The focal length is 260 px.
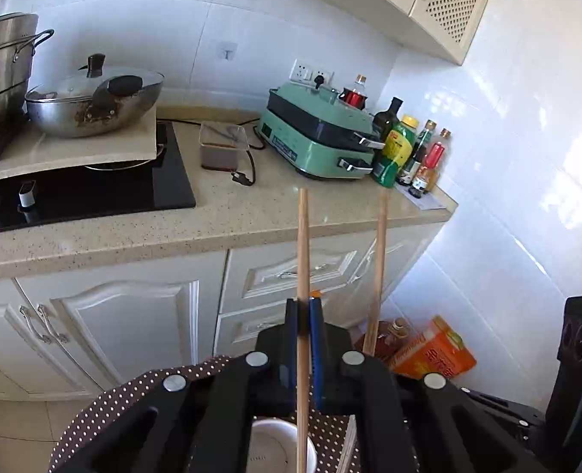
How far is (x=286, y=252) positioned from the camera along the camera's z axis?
1.716 feet

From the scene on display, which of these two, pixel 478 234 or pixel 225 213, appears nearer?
pixel 225 213

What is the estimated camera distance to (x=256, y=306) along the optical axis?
61.8cm

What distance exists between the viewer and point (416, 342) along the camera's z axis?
0.926 m

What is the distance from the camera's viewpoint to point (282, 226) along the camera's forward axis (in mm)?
464

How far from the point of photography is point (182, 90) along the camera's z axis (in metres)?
0.679

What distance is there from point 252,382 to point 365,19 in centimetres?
106.9

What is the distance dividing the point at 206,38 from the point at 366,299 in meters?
1.081

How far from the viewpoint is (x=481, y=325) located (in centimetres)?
74.8

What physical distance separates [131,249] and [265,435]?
0.293m

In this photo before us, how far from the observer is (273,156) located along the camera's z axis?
0.682m

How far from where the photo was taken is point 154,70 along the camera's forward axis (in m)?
0.588

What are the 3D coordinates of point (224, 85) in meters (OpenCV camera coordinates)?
(-0.215, -0.484, 0.732)

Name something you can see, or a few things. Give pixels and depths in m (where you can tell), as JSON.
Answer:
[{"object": "green cooker", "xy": [320, 141], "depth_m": 0.572}, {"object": "pink cup", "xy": [272, 463], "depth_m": 0.232}, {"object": "orange box", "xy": [431, 352], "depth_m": 0.878}, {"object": "stove", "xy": [75, 197], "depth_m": 0.340}, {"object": "wooden chopstick", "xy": [302, 253]}]

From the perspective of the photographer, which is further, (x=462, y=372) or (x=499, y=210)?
(x=462, y=372)

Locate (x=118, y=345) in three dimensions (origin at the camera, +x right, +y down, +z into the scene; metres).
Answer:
(-0.392, 0.243, 0.469)

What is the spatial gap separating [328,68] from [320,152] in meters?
0.509

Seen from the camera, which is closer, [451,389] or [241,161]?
[451,389]
